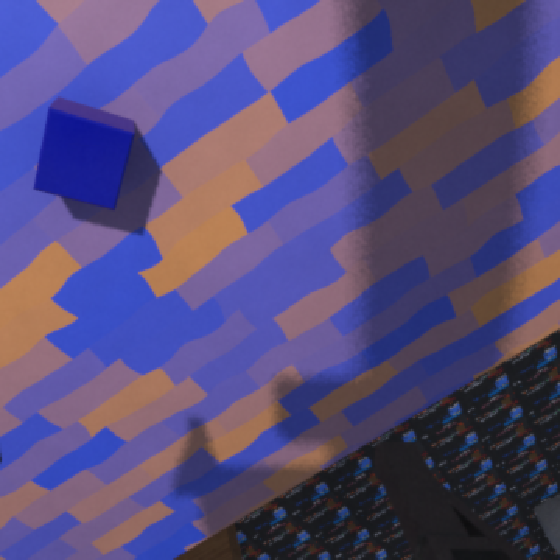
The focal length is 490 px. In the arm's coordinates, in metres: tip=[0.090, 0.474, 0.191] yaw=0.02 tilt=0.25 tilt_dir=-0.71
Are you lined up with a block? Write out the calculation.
Block: at (84, 153)
Spot straight below the gripper: (147, 194)
Error right in the image ≈ -0.031 m
Error up in the image ≈ 0.038 m
Image right, in the arm's axes = (cos(yaw), sin(yaw)) = (cos(0.02), sin(0.02)) = (1.000, 0.020)
Image up, in the arm's axes = (-sin(yaw), cos(yaw)) = (-0.020, 1.000)
Move = error right × image right + error up × image up = -0.031 × (1.000, 0.020) + 0.038 × (-0.020, 1.000) = (-0.032, 0.037) m
Target = tip + move = (0.090, 0.474) + (-0.032, 0.037) = (0.058, 0.511) m
Distance to move = √((-0.032)² + 0.037²) = 0.049 m
Lined up (within 0.02 m)? 0.049 ≥ 0.02, so no
